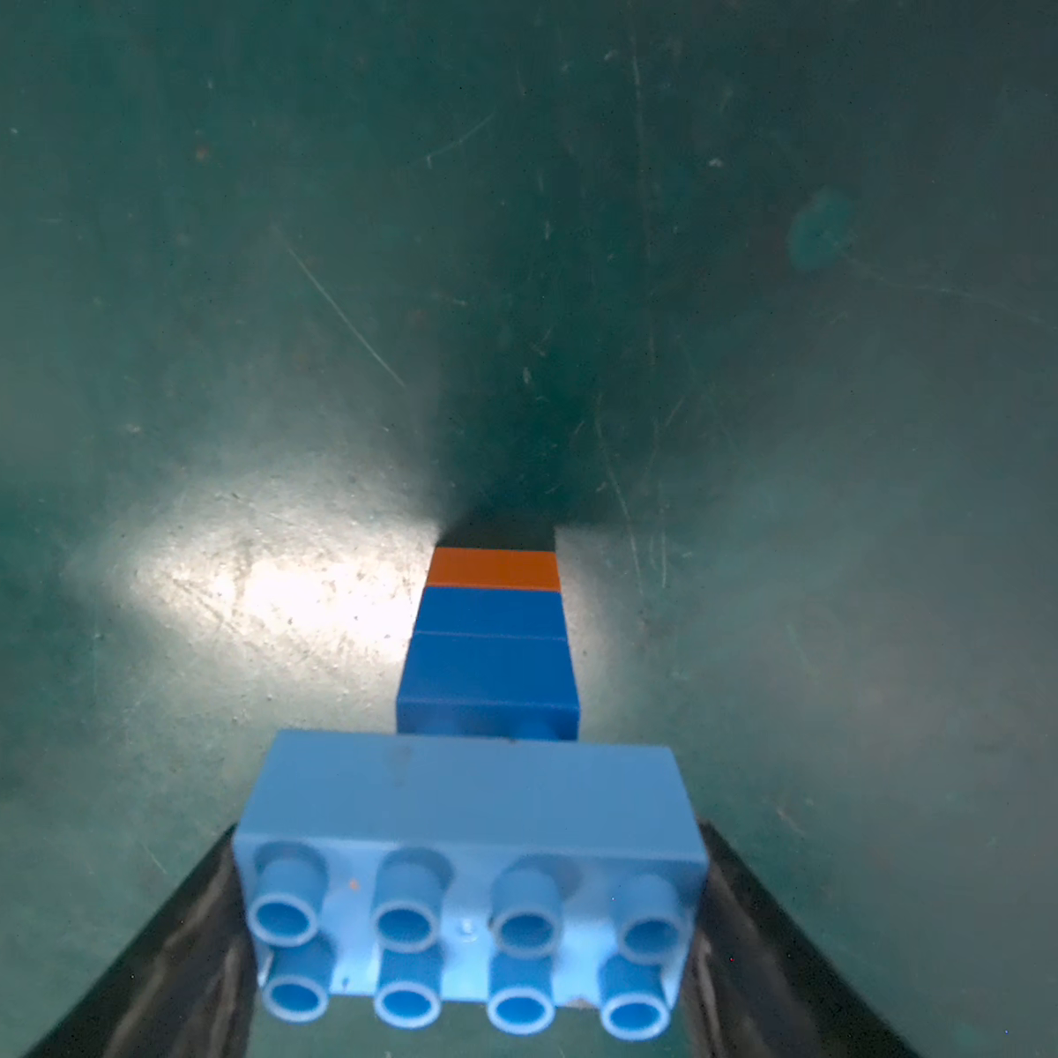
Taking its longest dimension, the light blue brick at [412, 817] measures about 0.06 m.
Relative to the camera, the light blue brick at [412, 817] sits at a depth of 0.08 m.
